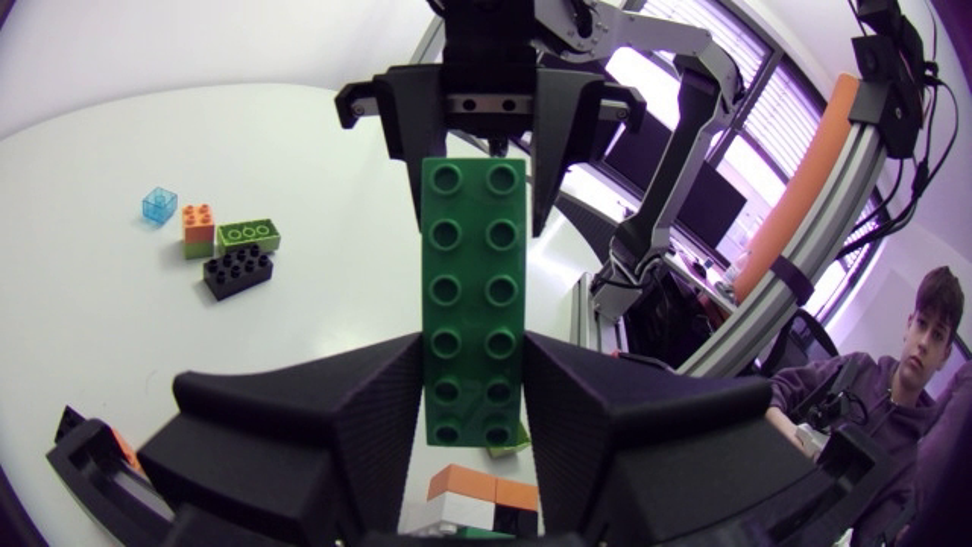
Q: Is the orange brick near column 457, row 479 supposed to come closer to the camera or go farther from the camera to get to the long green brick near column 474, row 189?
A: Closer
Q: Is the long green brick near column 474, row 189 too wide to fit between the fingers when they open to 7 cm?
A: Nope
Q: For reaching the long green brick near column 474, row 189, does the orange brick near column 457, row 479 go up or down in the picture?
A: Up
